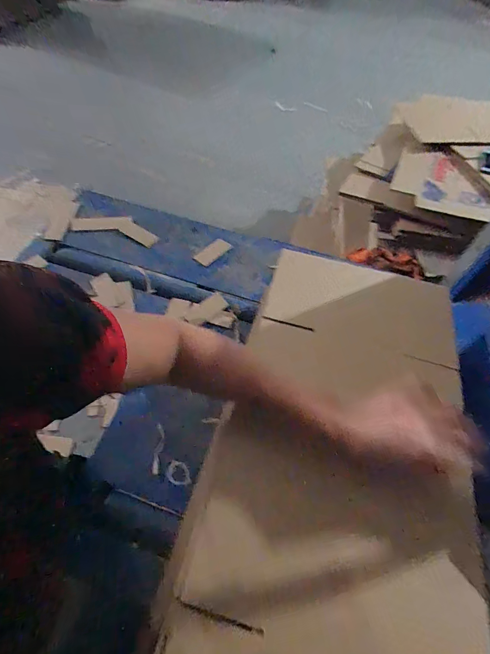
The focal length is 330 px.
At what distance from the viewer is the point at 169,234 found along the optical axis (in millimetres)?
727

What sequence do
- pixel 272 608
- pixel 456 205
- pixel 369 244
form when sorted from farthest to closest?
pixel 369 244 → pixel 456 205 → pixel 272 608

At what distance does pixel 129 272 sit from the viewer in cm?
66.6

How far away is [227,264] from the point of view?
675 millimetres

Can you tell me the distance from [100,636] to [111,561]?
0.069 meters

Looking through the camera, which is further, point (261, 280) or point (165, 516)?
point (261, 280)

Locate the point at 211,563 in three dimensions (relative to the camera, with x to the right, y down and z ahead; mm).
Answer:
(-32, 226, 319)

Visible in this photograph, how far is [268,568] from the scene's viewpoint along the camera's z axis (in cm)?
31.9

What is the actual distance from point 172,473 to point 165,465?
0.015 metres

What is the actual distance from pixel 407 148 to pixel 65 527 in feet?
5.466

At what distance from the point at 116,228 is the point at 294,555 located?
2.192 feet

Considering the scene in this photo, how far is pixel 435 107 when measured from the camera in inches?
54.72

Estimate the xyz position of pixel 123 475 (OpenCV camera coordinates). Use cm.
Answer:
(-16.4, 20.0, 45.0)

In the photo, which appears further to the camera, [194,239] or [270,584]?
[194,239]

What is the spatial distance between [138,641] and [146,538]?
0.098 meters

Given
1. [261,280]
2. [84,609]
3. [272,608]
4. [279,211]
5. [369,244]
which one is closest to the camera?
[272,608]

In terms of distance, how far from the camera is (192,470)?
1.510 feet

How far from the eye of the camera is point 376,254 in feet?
4.095

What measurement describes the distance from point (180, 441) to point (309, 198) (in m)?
1.893

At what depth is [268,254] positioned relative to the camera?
652 millimetres

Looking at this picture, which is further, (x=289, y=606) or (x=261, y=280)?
(x=261, y=280)

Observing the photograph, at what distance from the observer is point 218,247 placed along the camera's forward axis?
69.7cm

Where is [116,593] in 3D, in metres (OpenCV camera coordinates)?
(-0.152, 0.314, 0.395)
